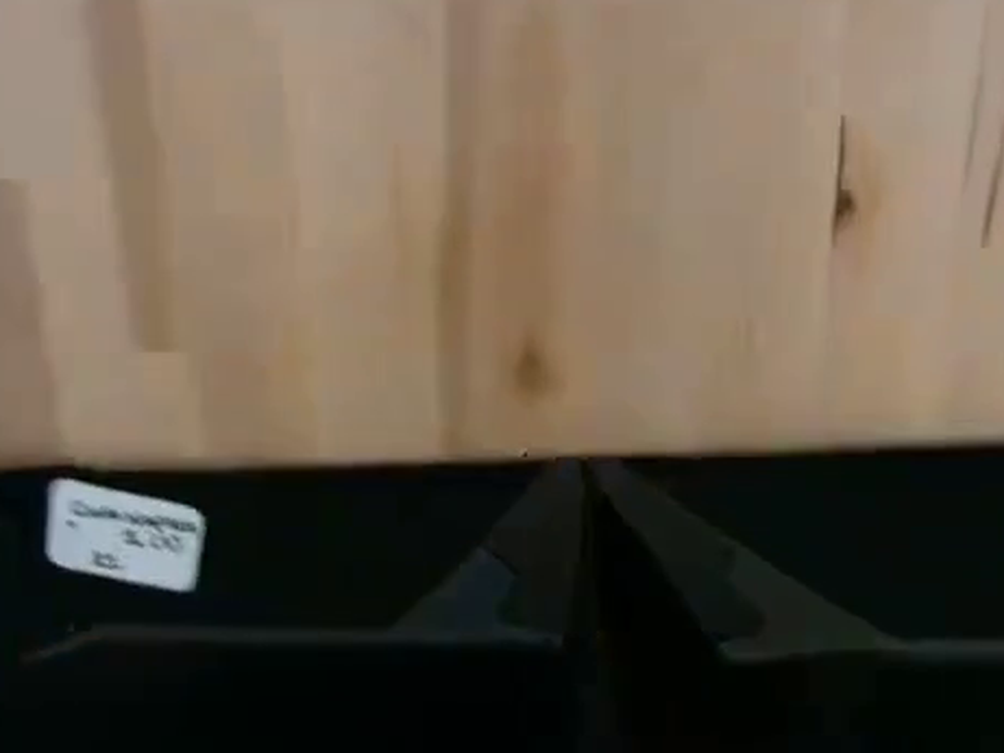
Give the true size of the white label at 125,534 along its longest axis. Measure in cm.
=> 5.5 cm.
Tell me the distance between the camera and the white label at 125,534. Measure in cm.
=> 25.1 cm.
